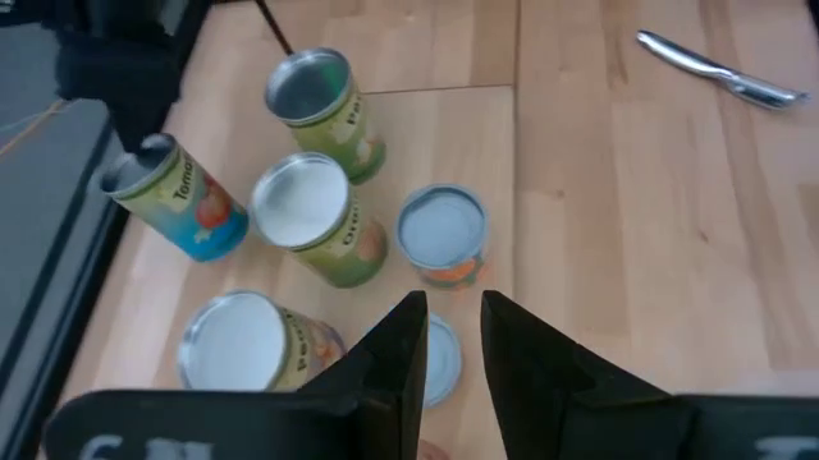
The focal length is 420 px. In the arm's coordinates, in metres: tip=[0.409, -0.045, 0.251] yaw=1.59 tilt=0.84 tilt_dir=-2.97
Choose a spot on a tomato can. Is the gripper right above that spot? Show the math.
Tomato can: pixel (254, 346)
Spot straight below the gripper: (479, 402)
Gap right in the picture: about -0.123 m
Gap up in the picture: about 0.017 m
Picture right, in the arm's axes = (cos(yaw), sin(yaw)) = (cos(1.59), sin(1.59)) = (-0.019, 1.000)
Picture up, in the arm's axes = (-sin(yaw), cos(yaw)) = (-1.000, -0.019)
Move = gap right * picture right + gap up * picture up = -0.123 * (-0.019, 1.000) + 0.017 * (-1.000, -0.019) = (-0.015, -0.123) m
Goal = tip + move = (0.409, -0.045) + (-0.015, -0.123) = (0.394, -0.168) m
Length of the move = sqrt((-0.015)^2 + (-0.123)^2) = 0.124 m
Lined up (within 0.02 m)? 0.124 >= 0.02, so no
